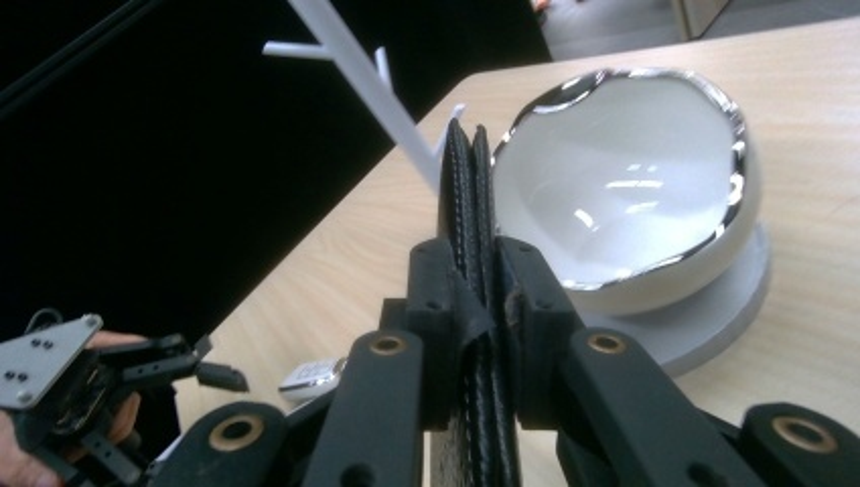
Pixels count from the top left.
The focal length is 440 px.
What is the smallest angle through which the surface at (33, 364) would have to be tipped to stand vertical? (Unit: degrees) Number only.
20
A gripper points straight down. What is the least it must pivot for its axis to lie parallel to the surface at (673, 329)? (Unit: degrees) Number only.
87
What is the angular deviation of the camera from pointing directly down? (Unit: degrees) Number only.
57
